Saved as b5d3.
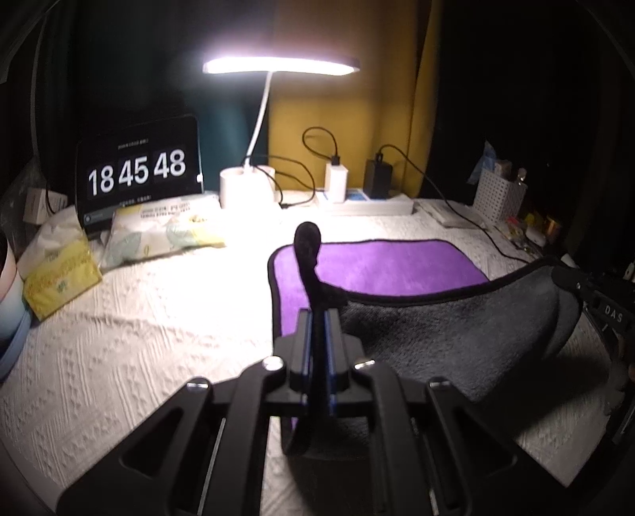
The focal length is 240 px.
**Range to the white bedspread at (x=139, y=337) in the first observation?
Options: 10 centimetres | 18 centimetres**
18 centimetres

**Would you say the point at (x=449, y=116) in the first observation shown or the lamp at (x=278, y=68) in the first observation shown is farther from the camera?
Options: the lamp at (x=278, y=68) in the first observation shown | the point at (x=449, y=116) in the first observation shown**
the point at (x=449, y=116) in the first observation shown

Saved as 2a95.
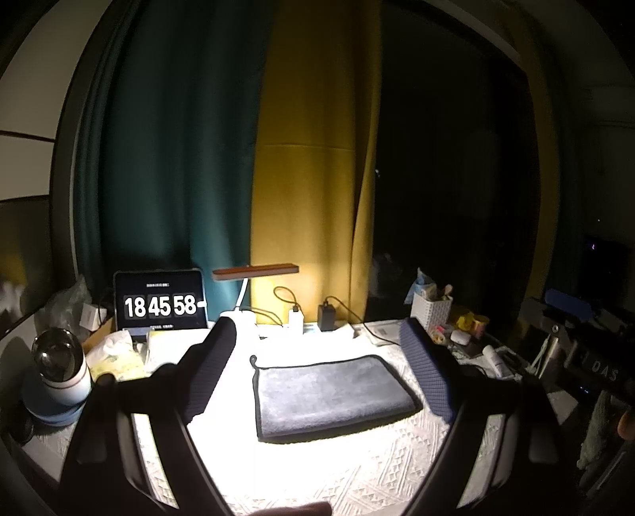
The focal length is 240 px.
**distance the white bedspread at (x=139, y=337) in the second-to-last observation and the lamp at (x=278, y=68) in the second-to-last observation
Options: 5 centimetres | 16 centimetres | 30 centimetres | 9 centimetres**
30 centimetres

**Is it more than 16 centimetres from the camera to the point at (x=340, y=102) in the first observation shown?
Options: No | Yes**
Yes

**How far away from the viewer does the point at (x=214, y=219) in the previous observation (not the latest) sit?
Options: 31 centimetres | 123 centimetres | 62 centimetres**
31 centimetres

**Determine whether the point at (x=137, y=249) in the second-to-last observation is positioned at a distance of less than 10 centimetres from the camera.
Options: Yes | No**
No

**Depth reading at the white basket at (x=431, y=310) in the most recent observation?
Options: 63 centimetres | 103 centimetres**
63 centimetres

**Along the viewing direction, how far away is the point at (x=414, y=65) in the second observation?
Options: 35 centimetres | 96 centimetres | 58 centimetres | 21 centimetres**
58 centimetres

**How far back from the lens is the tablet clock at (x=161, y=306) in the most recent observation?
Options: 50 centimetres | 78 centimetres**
50 centimetres

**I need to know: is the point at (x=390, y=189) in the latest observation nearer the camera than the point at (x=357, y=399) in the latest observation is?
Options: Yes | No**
No

